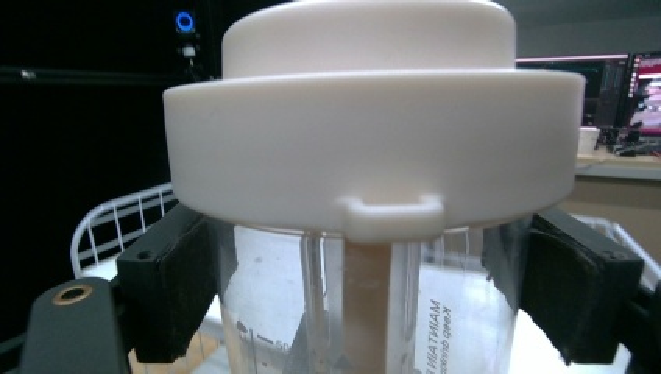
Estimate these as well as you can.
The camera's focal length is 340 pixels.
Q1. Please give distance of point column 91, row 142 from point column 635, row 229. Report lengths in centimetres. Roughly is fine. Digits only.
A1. 200

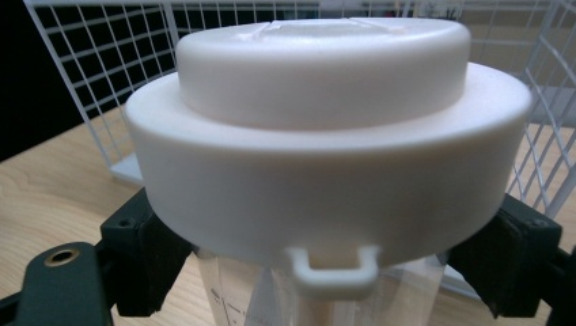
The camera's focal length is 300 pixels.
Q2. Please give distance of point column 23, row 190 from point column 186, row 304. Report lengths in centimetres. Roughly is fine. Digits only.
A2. 29

